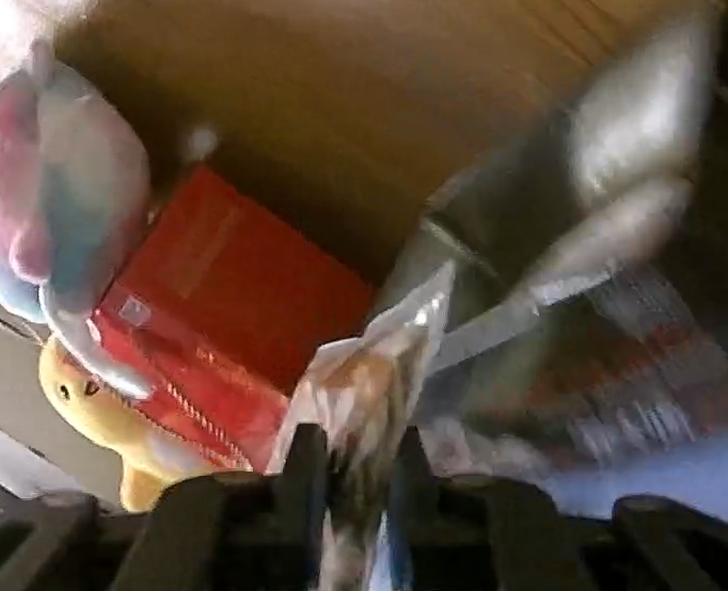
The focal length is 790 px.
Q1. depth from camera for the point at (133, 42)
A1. About 46.9 cm.

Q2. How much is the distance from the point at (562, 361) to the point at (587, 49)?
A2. Somewhere around 18.4 cm.

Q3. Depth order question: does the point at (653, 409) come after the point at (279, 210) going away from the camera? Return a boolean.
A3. False

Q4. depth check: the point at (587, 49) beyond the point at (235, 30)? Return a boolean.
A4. False

